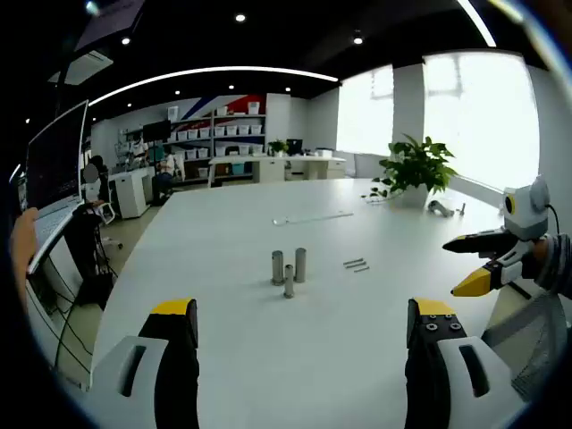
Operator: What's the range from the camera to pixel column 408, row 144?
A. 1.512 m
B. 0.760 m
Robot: B.
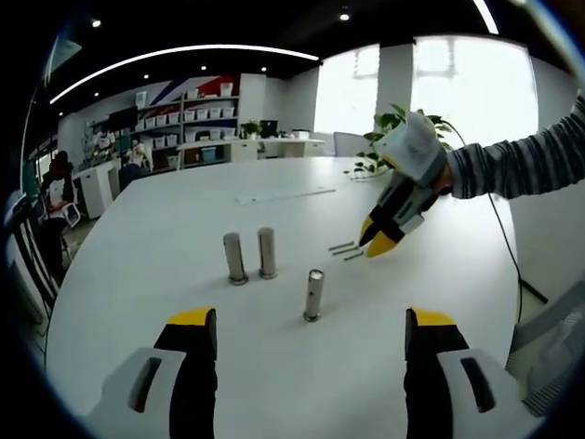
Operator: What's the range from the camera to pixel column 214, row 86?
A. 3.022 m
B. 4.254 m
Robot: B.
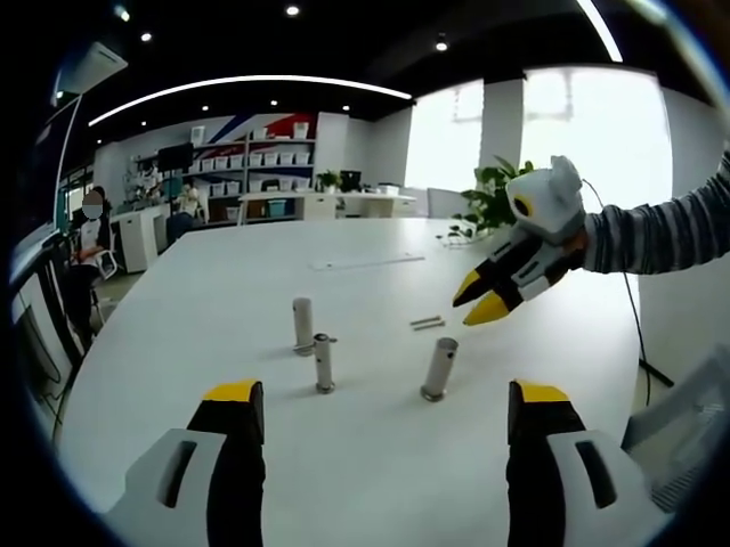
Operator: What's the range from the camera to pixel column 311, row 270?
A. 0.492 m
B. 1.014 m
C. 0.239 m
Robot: A.
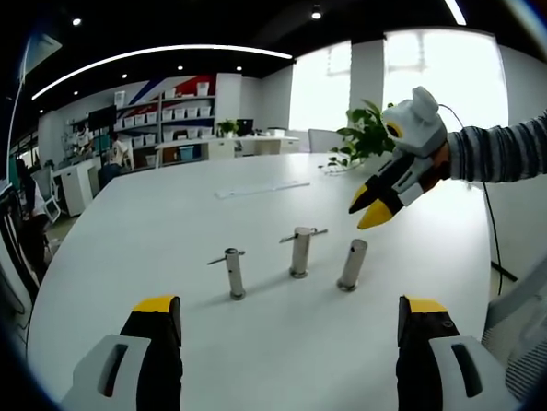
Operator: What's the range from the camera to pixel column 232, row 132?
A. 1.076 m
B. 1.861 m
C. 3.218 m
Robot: C.
